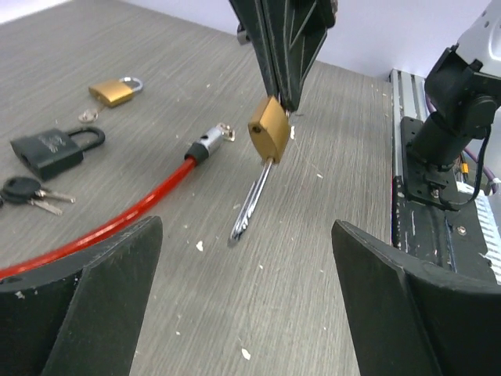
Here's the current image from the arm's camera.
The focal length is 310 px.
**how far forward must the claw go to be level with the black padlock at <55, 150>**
Something like 15.5 cm.

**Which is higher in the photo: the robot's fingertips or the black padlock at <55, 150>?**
The black padlock at <55, 150> is higher in the photo.

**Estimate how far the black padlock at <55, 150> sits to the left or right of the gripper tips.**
20.6 cm to the left to line up with the black padlock at <55, 150>.

